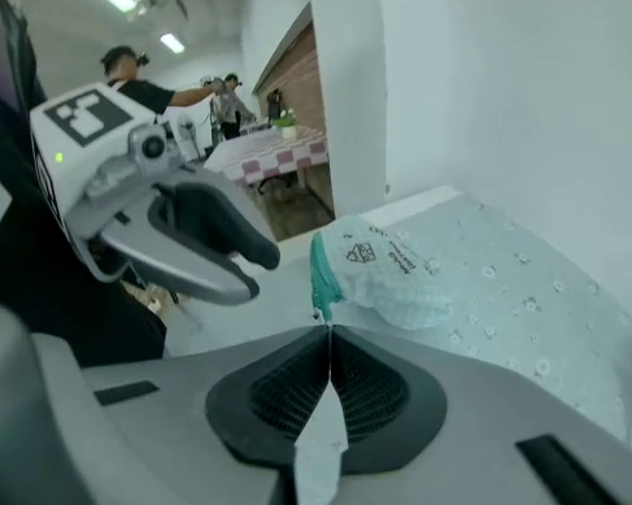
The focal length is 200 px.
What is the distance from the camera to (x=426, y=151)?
414 mm

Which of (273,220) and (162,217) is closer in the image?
(162,217)

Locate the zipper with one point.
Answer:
(319, 268)

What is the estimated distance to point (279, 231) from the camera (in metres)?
1.69

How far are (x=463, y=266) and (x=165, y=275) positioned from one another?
347 millimetres

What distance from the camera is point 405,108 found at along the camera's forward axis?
13.17 inches

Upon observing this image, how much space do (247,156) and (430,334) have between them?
3.543 ft

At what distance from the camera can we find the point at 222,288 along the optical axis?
106 millimetres

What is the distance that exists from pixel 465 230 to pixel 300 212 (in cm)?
163.3

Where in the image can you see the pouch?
(391, 277)

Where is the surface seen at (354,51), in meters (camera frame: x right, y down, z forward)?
(0.085, -0.481, 0.322)

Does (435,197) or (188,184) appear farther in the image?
(435,197)

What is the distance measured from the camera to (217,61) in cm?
304.0

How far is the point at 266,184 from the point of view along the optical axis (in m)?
2.47

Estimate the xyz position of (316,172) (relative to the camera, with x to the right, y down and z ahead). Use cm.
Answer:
(-0.7, -70.1, 161.8)

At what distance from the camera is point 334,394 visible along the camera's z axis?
0.609 feet

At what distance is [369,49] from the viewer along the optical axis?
0.28m

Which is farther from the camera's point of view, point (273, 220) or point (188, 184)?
point (273, 220)
